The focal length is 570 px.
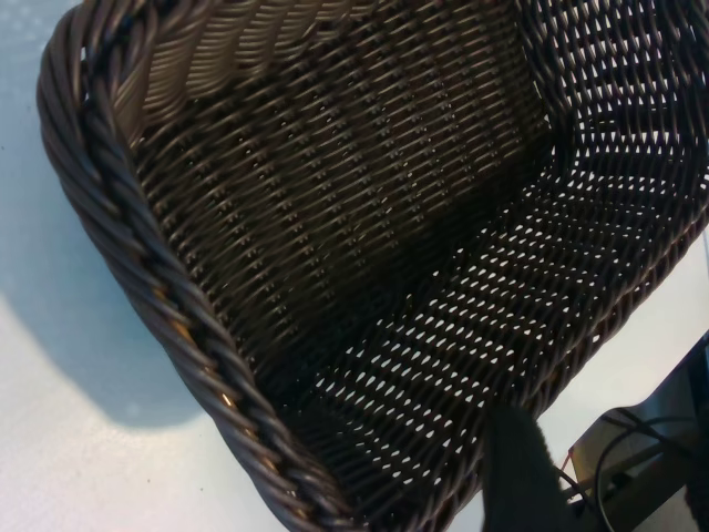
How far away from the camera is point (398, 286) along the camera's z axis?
27.7 centimetres

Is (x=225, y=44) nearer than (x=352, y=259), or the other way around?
(x=225, y=44)

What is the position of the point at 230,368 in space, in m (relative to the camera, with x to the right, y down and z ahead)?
(-0.036, 0.032, 0.158)

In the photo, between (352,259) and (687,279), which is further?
(687,279)

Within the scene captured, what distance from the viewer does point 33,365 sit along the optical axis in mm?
208

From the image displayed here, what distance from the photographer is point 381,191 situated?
26.5 centimetres

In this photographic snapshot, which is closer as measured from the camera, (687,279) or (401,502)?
(401,502)

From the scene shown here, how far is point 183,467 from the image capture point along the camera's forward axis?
9.75 inches

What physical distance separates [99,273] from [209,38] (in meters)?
0.098

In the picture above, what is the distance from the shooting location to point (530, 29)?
29.8 centimetres

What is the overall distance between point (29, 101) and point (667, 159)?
0.272 meters

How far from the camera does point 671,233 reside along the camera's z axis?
0.251 meters

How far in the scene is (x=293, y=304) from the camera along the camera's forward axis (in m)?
0.246

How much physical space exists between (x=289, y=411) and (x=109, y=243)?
0.421 ft

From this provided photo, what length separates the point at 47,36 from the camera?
19.3 centimetres

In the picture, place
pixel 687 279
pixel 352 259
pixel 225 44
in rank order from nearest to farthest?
pixel 225 44 < pixel 352 259 < pixel 687 279

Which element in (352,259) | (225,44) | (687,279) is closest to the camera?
(225,44)

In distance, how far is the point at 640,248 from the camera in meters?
0.250

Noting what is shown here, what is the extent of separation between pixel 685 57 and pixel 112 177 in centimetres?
25.1

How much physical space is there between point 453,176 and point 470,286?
5.7 cm

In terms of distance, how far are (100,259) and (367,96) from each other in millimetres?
129

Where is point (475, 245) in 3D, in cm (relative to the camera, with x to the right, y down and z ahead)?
(5.8, -0.3, 29.2)

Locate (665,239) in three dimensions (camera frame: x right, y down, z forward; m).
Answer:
(0.130, -0.005, 0.250)
